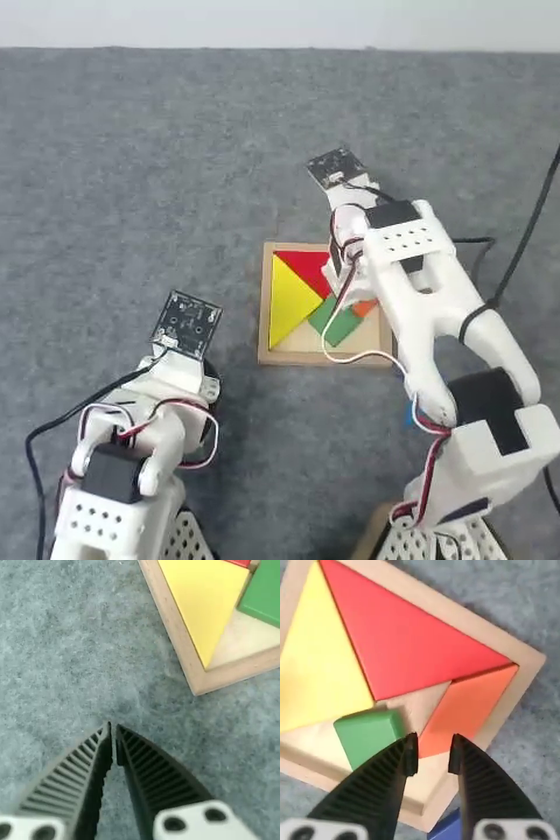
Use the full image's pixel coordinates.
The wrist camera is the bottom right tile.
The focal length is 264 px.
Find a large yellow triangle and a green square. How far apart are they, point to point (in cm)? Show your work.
Large yellow triangle: at (311, 676), depth ≈ 12.9 cm
Green square: at (366, 734), depth ≈ 13.6 cm
Gap across the image ≈ 3.8 cm
Depth gap = 13.6 - 12.9 = 0.7 cm
Distance = √(gap across the image² + depth gap²) = √(3.8² + 0.7²) = 3.9 cm
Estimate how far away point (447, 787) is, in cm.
15.0
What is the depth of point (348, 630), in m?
0.123
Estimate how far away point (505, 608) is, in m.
0.127
